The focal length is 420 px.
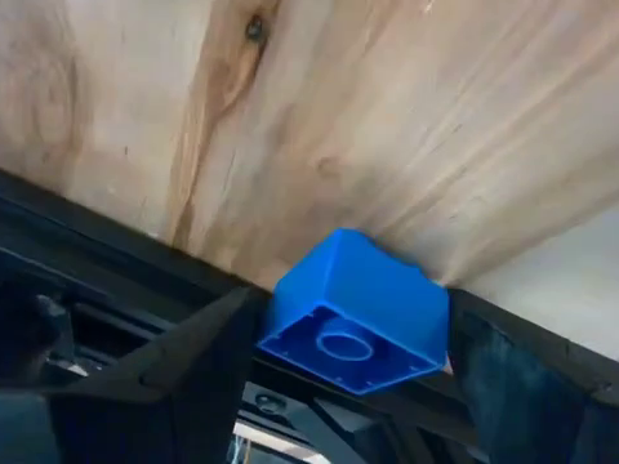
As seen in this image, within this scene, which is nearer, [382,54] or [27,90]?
[382,54]

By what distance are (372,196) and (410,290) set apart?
0.082 ft

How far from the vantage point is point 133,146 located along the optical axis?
96mm

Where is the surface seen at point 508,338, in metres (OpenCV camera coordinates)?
(0.037, 0.019, 0.075)

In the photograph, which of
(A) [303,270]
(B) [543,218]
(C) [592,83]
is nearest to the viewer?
(C) [592,83]

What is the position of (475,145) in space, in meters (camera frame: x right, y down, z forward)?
(0.030, -0.016, 0.074)

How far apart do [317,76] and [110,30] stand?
0.038 metres

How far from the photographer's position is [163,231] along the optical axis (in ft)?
0.394

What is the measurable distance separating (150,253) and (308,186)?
0.177 ft

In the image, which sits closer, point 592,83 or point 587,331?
point 592,83

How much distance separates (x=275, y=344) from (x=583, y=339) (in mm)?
84

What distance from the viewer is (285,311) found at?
101 mm

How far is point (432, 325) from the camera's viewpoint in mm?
96

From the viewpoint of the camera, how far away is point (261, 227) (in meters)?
0.108

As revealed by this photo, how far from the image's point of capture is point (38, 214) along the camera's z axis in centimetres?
10.9

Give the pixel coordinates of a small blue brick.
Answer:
[351, 321]

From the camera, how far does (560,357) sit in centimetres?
6.7

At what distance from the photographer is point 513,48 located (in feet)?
0.197
